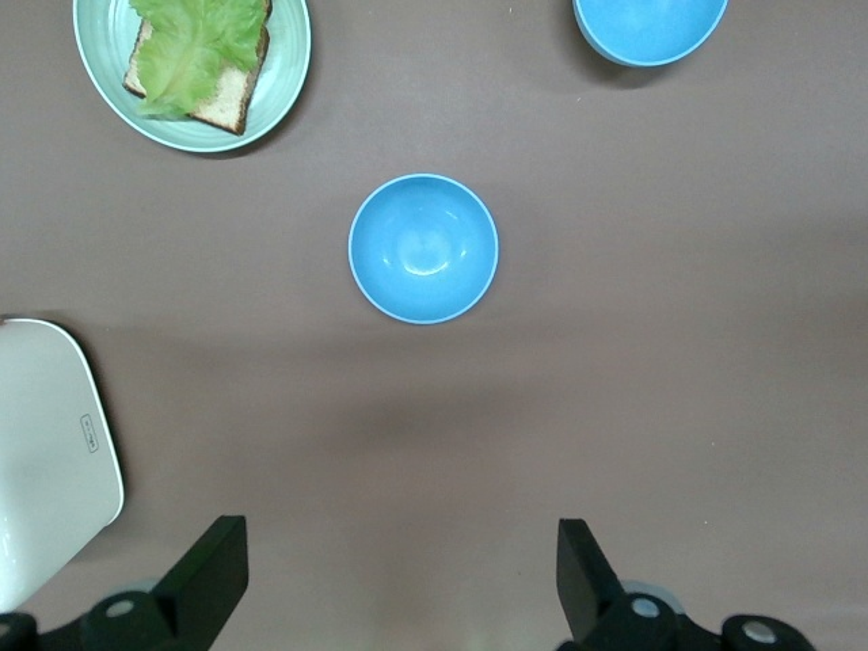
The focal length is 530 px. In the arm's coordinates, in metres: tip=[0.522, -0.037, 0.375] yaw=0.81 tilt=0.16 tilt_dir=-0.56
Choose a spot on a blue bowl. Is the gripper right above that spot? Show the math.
Blue bowl: pixel (423, 233)
Where the gripper would land: (415, 309)
Gap right in the picture ≈ 0.010 m
Gap up in the picture ≈ 0.068 m
Picture right, in the arm's axes = (cos(yaw), sin(yaw)) = (cos(0.81), sin(0.81)) = (0.689, 0.724)
Picture up, in the arm's axes = (-sin(yaw), cos(yaw)) = (-0.724, 0.689)
Move = gap right × picture right + gap up × picture up = 0.010 × (0.689, 0.724) + 0.068 × (-0.724, 0.689) = (-0.042, 0.054) m
New position = tip + move = (0.522, -0.037) + (-0.042, 0.054) = (0.480, 0.017) m
Distance to move = √((-0.042)² + 0.054²) = 0.068 m
Lined up (within 0.02 m)? 0.068 ≥ 0.02, so no
